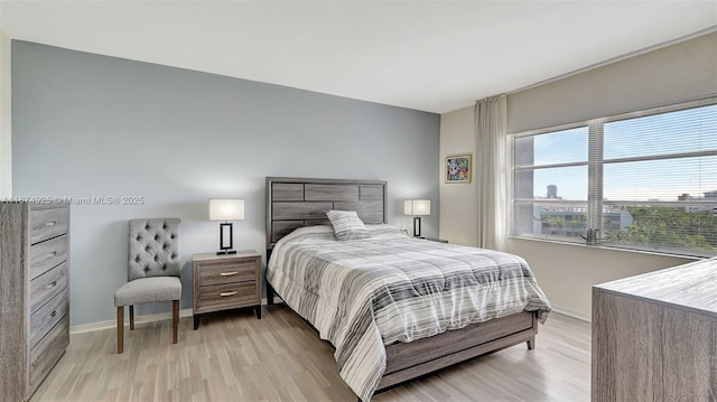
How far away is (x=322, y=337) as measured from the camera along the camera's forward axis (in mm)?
2346

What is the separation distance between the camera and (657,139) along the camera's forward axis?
121 inches

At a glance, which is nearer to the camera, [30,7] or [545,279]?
[30,7]

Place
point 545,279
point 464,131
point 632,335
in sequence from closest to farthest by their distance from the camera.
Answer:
point 632,335 → point 545,279 → point 464,131

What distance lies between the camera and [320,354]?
266 cm

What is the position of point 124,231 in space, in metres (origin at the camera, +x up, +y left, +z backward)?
(-0.30, 2.35, -3.26)

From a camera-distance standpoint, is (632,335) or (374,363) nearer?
(632,335)

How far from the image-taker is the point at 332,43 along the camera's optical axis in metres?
2.89

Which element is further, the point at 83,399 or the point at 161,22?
the point at 161,22

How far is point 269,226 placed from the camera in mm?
3887

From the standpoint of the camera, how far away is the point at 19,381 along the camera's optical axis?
6.34 feet

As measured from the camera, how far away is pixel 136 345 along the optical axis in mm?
2789

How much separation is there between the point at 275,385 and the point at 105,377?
1.22 meters

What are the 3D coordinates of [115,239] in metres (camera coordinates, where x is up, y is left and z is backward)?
(-0.38, 2.42, -3.23)

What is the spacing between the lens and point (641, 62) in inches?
121

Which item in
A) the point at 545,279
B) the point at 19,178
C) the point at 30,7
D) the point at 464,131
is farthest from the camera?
the point at 464,131

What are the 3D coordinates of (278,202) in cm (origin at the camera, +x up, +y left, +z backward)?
(-1, 98, -394)

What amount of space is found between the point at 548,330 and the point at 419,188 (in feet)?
8.70

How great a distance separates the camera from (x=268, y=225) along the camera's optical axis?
389cm

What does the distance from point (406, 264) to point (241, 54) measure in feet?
8.25

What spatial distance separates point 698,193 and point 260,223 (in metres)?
4.30

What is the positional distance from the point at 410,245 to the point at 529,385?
5.11 feet

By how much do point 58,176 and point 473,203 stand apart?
4.82m
